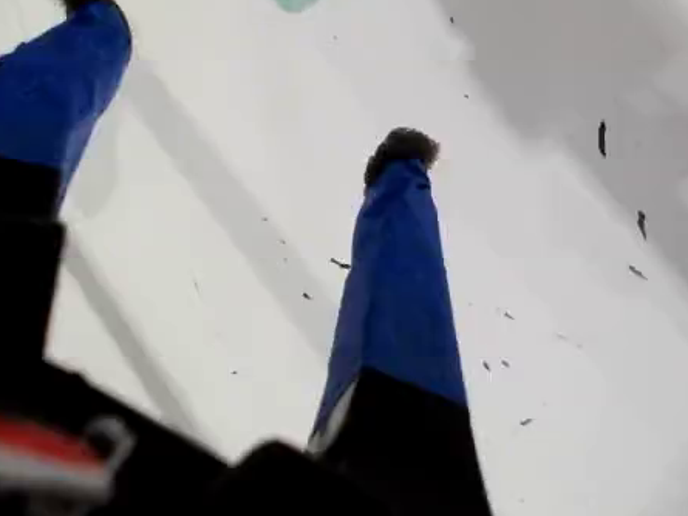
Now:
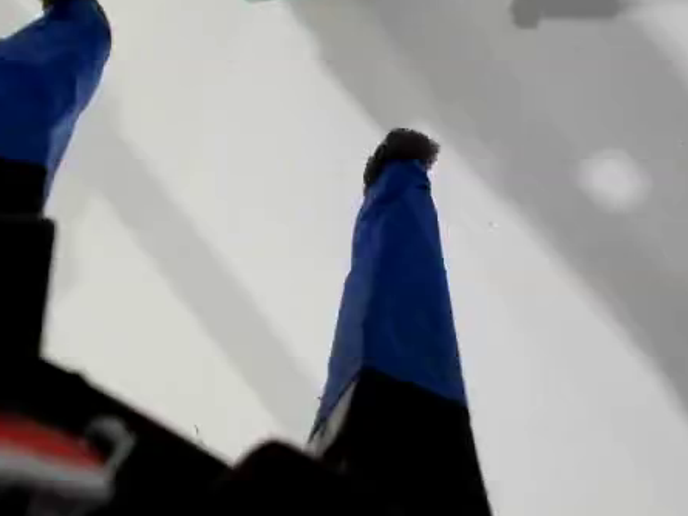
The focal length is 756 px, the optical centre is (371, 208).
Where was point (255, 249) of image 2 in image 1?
[225, 79]
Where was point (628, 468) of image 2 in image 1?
[477, 191]
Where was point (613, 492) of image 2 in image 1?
[472, 220]
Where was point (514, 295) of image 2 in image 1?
[383, 53]
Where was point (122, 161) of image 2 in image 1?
[141, 34]
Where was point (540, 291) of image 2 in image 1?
[398, 43]
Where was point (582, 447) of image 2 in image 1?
[446, 183]
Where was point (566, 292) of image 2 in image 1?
[413, 38]
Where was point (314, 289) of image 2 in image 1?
[264, 102]
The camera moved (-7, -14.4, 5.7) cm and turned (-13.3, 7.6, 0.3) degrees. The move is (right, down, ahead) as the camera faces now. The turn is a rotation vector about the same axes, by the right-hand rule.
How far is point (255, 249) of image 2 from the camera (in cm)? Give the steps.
Same point in image 1: (225, 79)
Lens distortion: small
Without the rotation = (225, 79) rotated by (13.3, -7.6, -0.3) degrees = (101, -121)
Parallax in y = -121 - 249 = -370 px
Pixels from centre = -121 - 208 = -329 px
Depth = (focal length * move down - pixels from centre * move ahead) / parallax = (756 * (-14.4) - (-329) * 5.7) / (-370) = (-10886.4 - (-1875.3)) / (-370) = -9011.1 / (-370) = 24.4 cm
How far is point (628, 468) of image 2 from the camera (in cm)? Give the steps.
Same point in image 1: (477, 191)
Lens distortion: small
Without the rotation = (477, 191) rotated by (13.3, -7.6, -0.3) degrees = (377, 12)
Parallax in y = 12 - 468 = -456 px
Pixels from centre = 12 - 208 = -196 px
Depth = (focal length * move down - pixels from centre * move ahead) / parallax = (756 * (-14.4) - (-196) * 5.7) / (-456) = (-10886.4 - (-1117.2)) / (-456) = -9769.2 / (-456) = 21.4 cm
